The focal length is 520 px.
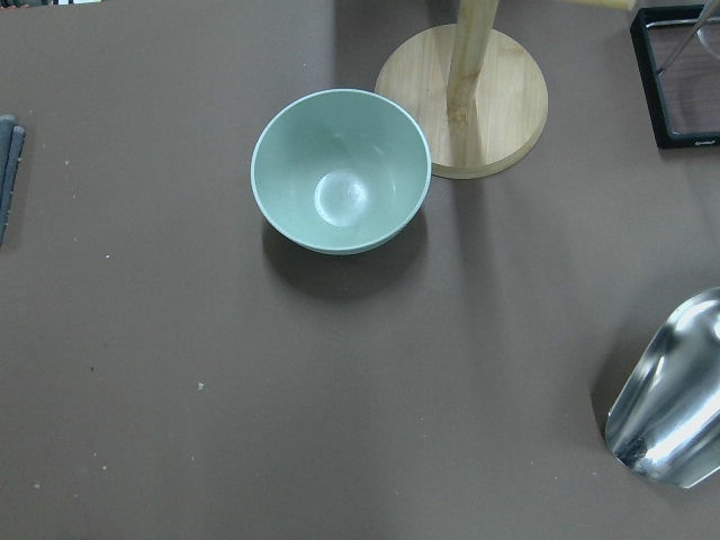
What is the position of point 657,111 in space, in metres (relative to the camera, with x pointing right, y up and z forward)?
(0.250, 0.132, 0.438)

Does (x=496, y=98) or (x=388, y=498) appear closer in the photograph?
(x=388, y=498)

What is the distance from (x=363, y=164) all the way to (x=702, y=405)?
302 millimetres

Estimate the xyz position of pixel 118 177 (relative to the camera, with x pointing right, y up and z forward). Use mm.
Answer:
(-212, 80, 455)

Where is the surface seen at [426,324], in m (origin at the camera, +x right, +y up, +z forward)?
(0.051, -0.044, 0.404)

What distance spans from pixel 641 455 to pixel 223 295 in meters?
0.33

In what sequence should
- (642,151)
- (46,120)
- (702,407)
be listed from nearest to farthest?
(702,407)
(642,151)
(46,120)

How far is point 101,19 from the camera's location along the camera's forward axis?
505 mm

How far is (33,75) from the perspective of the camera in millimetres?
490

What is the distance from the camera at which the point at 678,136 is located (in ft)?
1.40

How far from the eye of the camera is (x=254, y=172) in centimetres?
38.5

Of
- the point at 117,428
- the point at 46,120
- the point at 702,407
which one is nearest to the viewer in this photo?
the point at 702,407

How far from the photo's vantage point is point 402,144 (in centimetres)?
40.7

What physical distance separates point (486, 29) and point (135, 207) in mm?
314

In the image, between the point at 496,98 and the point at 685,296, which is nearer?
the point at 685,296

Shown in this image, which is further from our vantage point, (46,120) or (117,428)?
(46,120)

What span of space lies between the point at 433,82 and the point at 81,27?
34.6 centimetres

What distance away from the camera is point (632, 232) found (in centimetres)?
41.6

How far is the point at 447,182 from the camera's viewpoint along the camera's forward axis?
1.435ft

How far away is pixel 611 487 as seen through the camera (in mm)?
364

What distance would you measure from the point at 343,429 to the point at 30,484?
0.24 metres

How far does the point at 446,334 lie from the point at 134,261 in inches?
10.30

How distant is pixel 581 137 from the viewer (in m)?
0.44
